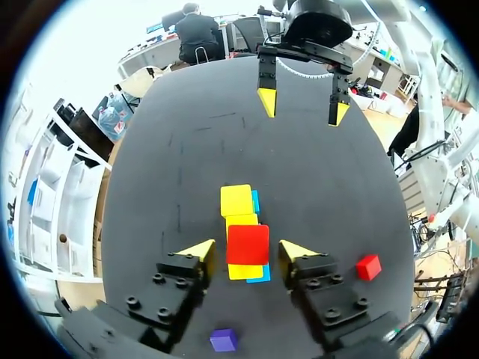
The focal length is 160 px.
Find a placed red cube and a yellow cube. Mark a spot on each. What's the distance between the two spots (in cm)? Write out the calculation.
Placed red cube: pixel (248, 241), depth: about 10.8 cm
Yellow cube: pixel (236, 197), depth: about 15.3 cm
Gap in the image plane: about 2.9 cm
Depth gap = 15.3 - 10.8 = 4.5 cm
Total distance = sqrt(gap in the image plane^2 + depth gap^2) = sqrt(2.9^2 + 4.5^2) = 5.4 cm
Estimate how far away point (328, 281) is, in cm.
6.2
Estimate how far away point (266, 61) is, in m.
0.149
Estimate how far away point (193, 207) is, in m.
0.245
